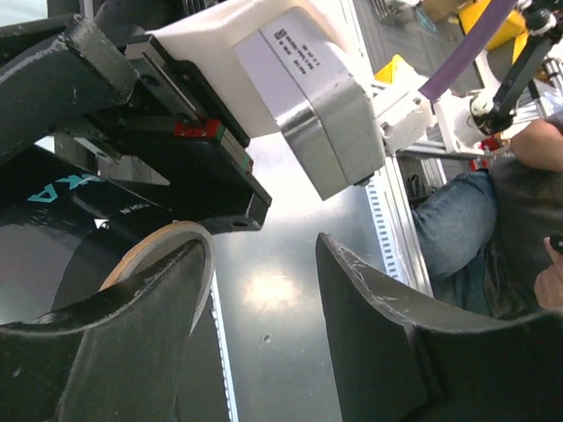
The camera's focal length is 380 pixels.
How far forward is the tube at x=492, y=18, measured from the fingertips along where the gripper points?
1.4 inches
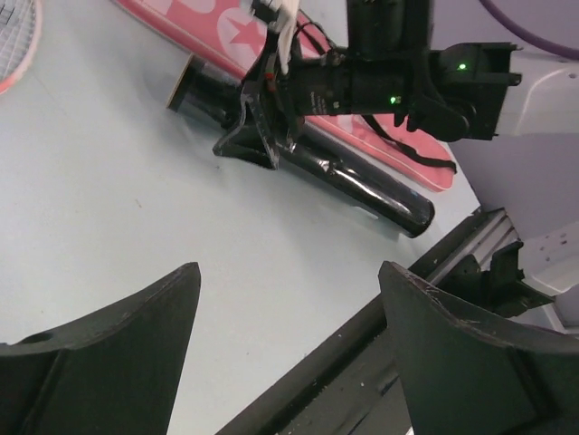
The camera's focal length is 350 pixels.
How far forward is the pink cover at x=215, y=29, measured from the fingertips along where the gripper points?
16.2 inches
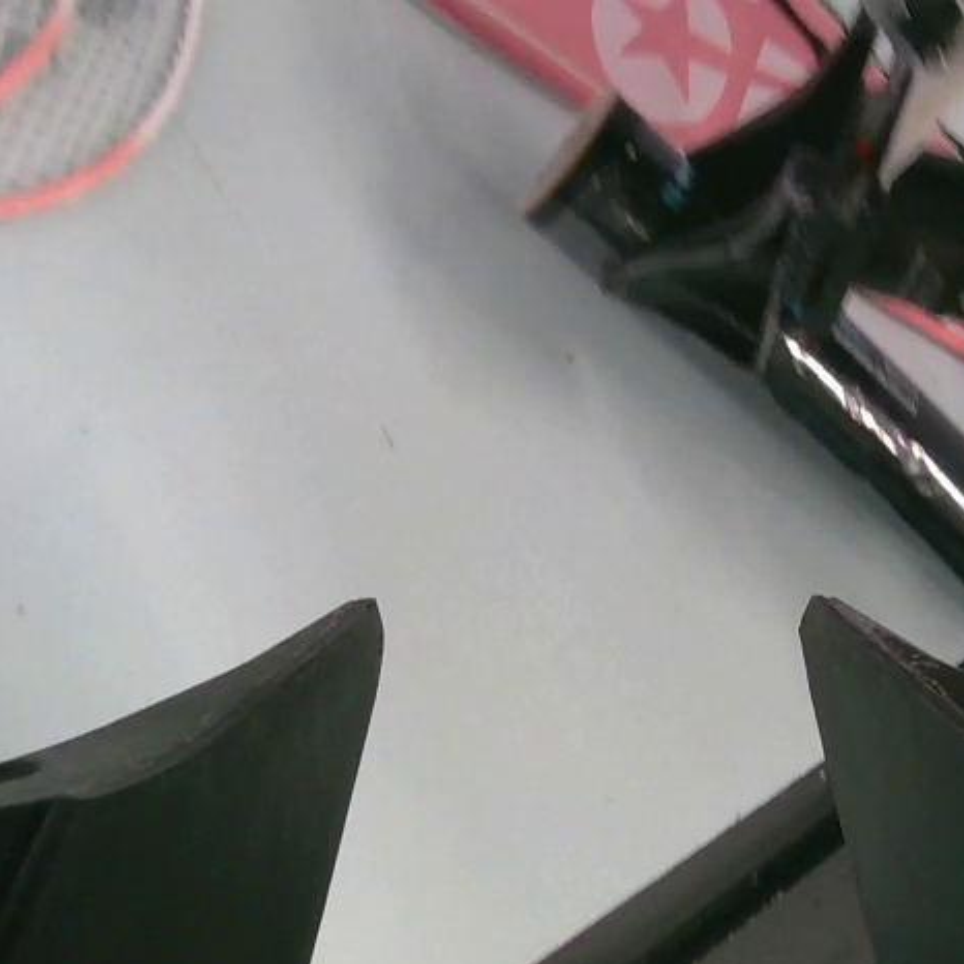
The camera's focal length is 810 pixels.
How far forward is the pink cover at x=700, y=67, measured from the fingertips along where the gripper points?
16.5 inches
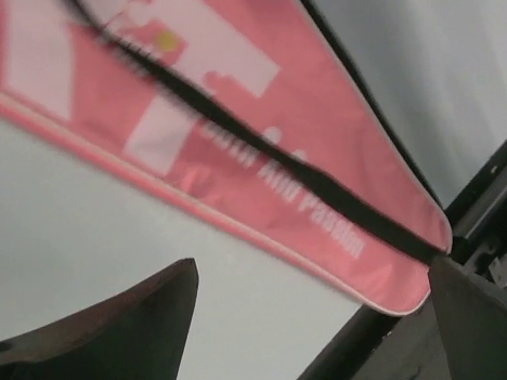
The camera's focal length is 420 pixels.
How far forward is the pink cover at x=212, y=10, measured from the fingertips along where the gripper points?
7.3 inches
